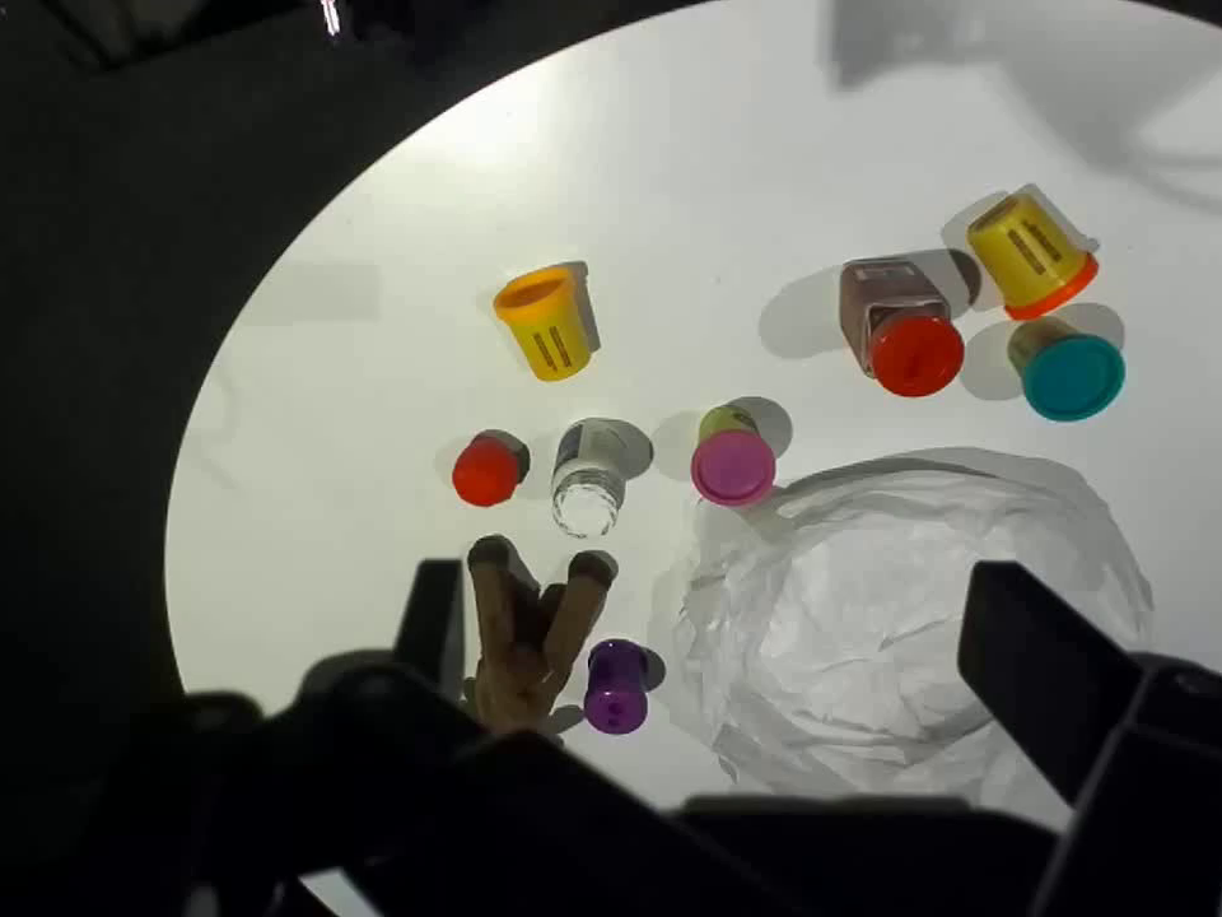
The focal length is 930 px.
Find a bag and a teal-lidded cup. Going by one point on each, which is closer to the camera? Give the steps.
Bag: pixel (834, 711), depth ≈ 70.5 cm
Teal-lidded cup: pixel (1066, 361), depth ≈ 52.1 cm
Comparison: 52.1 < 70.5
Answer: teal-lidded cup
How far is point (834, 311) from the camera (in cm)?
57.4
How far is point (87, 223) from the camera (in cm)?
147.0
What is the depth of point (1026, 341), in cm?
55.4
